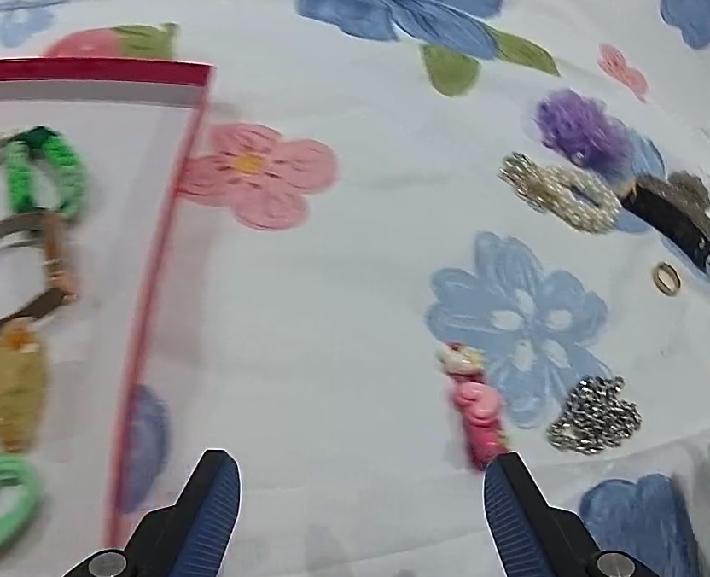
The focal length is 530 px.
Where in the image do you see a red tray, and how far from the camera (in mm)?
(62,65), 253 mm

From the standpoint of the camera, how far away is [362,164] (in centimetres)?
28.7

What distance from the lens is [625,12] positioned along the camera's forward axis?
0.528 meters

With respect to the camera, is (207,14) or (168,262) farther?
(207,14)

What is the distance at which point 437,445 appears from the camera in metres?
0.201

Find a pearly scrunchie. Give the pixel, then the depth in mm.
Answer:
[557, 191], 319 mm

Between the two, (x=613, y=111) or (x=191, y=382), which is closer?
(x=191, y=382)

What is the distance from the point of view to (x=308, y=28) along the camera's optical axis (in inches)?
13.70

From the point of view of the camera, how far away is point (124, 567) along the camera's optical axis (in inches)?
2.74

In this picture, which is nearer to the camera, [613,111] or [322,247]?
[322,247]

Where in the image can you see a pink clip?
(476, 405)

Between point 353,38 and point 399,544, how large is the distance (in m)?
0.330

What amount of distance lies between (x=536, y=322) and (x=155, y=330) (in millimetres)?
182

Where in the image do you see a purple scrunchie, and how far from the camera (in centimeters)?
(583, 127), 35.9 centimeters

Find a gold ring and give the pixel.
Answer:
(668, 278)

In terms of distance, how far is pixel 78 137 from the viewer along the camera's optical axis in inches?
9.80

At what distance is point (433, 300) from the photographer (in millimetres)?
246

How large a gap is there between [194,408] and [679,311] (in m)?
0.301

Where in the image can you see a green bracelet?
(45,170)

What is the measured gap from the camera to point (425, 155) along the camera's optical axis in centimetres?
30.6

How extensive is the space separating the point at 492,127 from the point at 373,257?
0.167 m

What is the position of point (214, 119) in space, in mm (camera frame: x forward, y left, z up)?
(280, 79, 97)

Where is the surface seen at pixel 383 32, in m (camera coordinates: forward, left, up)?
(0.385, -0.022, 0.205)
